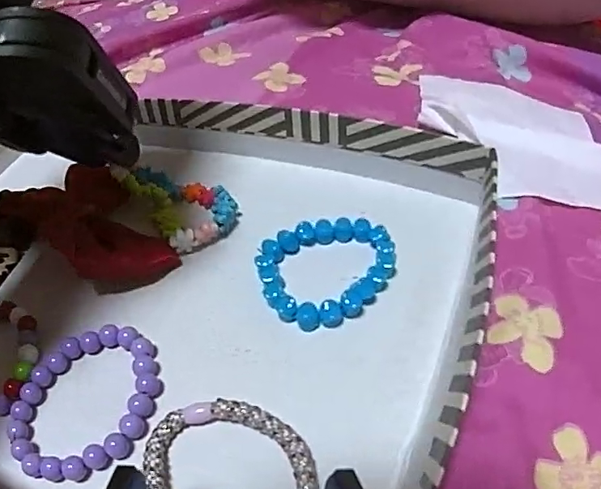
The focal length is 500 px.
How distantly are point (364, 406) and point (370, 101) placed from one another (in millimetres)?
238

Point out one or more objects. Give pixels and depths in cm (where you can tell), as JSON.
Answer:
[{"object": "dark red scrunchie", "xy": [99, 241], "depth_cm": 22.3}, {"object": "purple bead bracelet", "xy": [87, 403]}, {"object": "silver woven bracelet", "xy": [232, 484]}, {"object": "blue bead bracelet", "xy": [326, 269]}, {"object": "multicoloured flower-bead bracelet", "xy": [200, 212]}]

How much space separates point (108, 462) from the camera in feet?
0.517

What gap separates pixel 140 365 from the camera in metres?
0.184

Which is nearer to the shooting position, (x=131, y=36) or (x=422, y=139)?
(x=422, y=139)

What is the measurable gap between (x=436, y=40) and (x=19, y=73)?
36.7 cm

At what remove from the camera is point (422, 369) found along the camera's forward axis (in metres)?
0.184

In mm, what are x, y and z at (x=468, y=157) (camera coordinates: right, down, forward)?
(84, -46, 237)

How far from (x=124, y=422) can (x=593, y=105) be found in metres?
0.411

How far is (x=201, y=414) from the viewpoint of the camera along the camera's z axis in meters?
0.169

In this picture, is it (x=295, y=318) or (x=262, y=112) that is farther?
(x=262, y=112)

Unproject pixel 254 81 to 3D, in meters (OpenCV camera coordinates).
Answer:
(-0.032, -0.129, 0.376)

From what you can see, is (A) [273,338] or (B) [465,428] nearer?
(B) [465,428]

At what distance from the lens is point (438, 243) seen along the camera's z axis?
233mm

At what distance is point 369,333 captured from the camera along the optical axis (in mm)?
197

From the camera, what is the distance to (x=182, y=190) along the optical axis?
26.7 cm

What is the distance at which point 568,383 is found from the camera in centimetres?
17.6

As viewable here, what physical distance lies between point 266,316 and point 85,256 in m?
0.089
